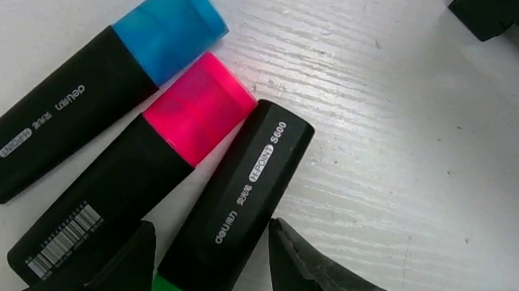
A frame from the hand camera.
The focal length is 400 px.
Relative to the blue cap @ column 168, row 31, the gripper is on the right.
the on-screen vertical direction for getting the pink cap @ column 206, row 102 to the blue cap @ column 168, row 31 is up
